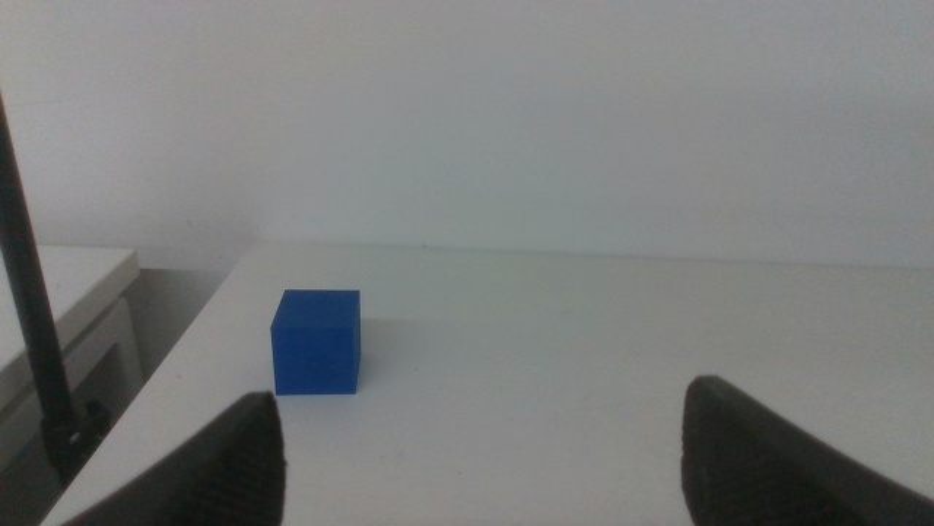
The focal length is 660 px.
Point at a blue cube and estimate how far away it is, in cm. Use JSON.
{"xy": [317, 341], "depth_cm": 41.8}
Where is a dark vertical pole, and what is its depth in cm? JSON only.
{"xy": [31, 316], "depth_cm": 44.1}
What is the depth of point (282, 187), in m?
0.640
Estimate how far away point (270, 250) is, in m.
0.663
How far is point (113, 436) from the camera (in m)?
0.402
